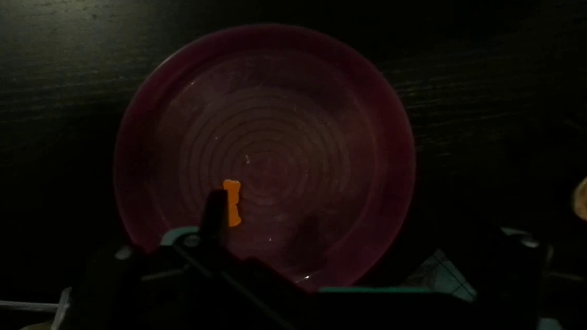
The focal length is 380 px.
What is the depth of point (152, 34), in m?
0.227
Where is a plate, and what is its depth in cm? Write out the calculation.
Position in the image: (391, 131)
Edge pixels: (124, 115), (413, 184)
Size in the image = sqrt((413 - 124)**2 + (184 - 115)**2) = 297 px
Physical size ~ 18.0 cm
Distance from the camera = focal length * physical size / size in the image = 380 * 18.0 / 297 = 23.0 cm
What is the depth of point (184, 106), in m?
0.237
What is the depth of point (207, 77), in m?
0.234
